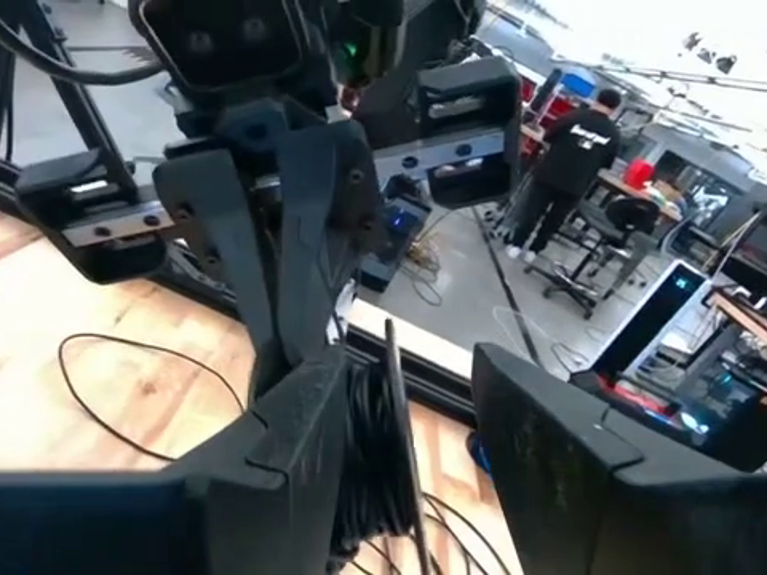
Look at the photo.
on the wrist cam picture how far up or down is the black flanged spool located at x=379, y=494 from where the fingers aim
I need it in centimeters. Down by 3.5 centimetres
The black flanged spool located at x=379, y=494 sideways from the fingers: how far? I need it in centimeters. Left by 0.6 centimetres
